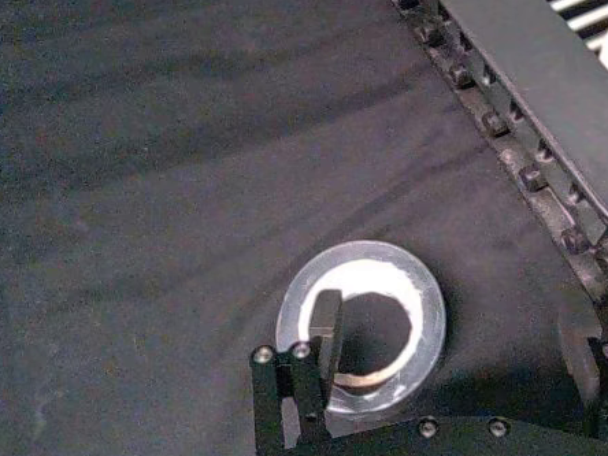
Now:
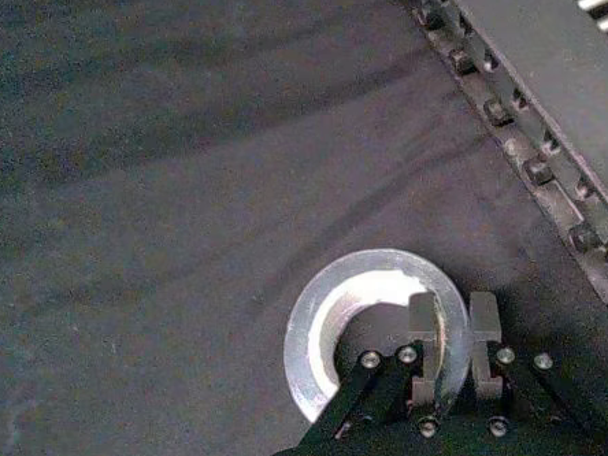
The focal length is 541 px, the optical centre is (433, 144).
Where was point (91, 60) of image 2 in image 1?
[109, 72]
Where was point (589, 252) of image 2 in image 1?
[580, 254]
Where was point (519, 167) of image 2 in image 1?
[515, 175]
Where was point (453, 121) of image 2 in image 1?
[453, 131]
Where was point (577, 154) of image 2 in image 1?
[567, 159]
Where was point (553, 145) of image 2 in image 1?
[547, 154]
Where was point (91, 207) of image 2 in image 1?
[110, 210]
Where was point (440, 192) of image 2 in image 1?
[440, 198]
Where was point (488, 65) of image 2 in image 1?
[486, 80]
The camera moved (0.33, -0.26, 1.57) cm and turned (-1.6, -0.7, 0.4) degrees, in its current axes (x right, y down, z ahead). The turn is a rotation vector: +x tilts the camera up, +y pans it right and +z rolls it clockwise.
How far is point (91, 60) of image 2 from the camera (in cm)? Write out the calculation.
In image 1: (109, 72)
Lens distortion: small
Without the rotation = (109, 72) rotated by (1.6, 0.7, -0.4) degrees = (116, 59)
Disparity in x = 116 - 91 = 25 px
Pixels from centre = 116 - 433 = -317 px
Depth = (focal length * move right - pixels from centre * move ahead) / disparity = (541 * 0.33 - (-317) * 1.57) / 25 = (178.53 - (-497.69)) / 25 = 676.22 / 25 = 27.0 cm
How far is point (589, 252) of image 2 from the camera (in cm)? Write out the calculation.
In image 1: (580, 254)
Lens distortion: small
Without the rotation = (580, 254) rotated by (1.6, 0.7, -0.4) degrees = (587, 238)
Disparity in y = 238 - 252 = -14 px
Pixels from centre = 238 - 144 = 94 px
Depth = (focal length * move down - pixels from centre * move ahead) / disparity = (541 * (-0.26) - 94 * 1.57) / (-14) = (-140.66 - 147.58) / (-14) = -288.24 / (-14) = 20.6 cm
